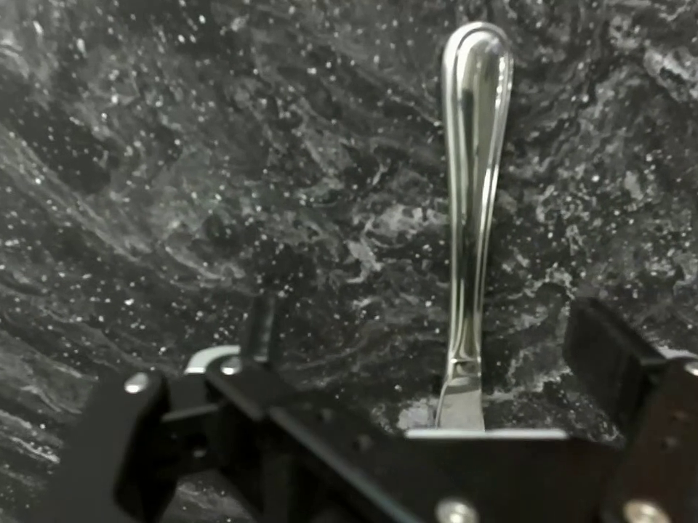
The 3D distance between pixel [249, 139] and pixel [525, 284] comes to 10.6cm.
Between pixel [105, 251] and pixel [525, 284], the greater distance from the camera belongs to pixel [525, 284].
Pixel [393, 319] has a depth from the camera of 18.3cm.
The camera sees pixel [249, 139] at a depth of 16.2cm.
